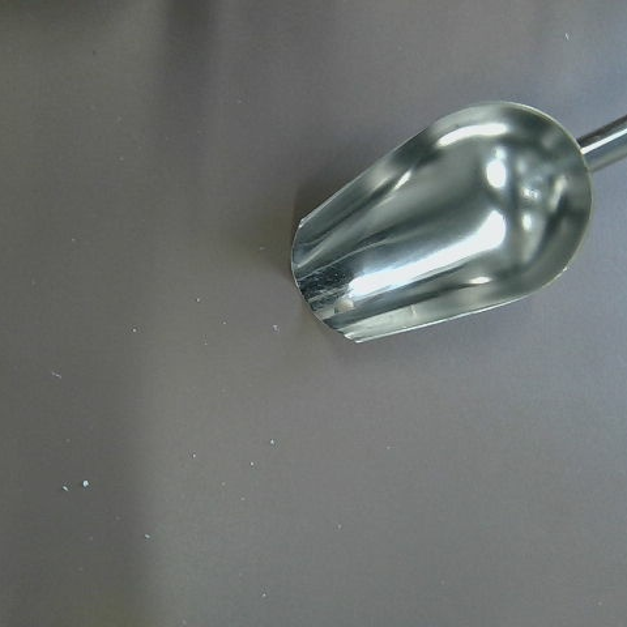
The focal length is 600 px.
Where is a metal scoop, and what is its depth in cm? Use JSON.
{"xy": [440, 222], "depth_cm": 30.4}
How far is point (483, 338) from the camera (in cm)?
33.7
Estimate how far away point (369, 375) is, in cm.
33.2
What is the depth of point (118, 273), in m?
0.32
